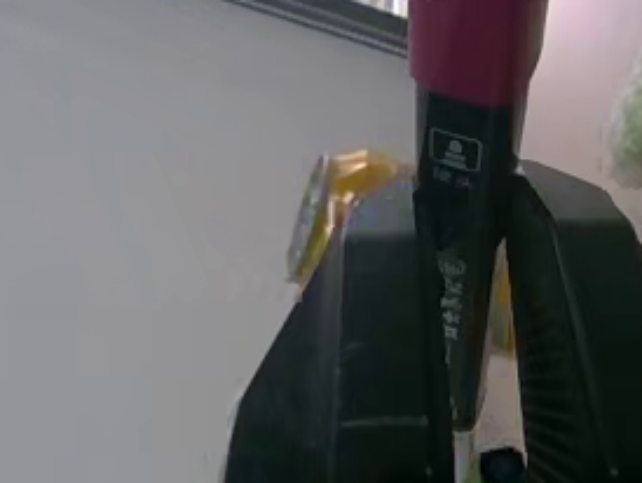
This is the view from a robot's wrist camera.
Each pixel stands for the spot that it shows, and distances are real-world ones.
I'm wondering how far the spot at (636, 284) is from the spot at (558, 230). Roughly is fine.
9 mm

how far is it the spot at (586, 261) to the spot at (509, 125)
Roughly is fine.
17 mm

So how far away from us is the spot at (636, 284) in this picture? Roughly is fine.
74 mm

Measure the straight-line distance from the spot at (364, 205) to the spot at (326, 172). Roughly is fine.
254 mm

